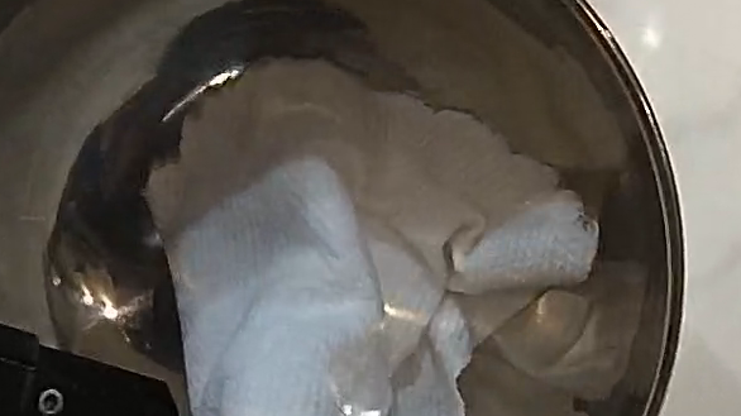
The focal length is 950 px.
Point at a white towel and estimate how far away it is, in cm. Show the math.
Location: (348, 234)
Endpoints: (191, 400), (622, 366)
Apparent size = √((622 - 191)² + (400 - 366)²) = 432 px
Actual size ≈ 6.4 cm
Depth = focal length × actual size / apparent size = 950 × 6.4 / 432 = 14.1 cm
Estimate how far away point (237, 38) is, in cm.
14.2
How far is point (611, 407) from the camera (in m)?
0.124
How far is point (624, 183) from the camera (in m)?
0.122
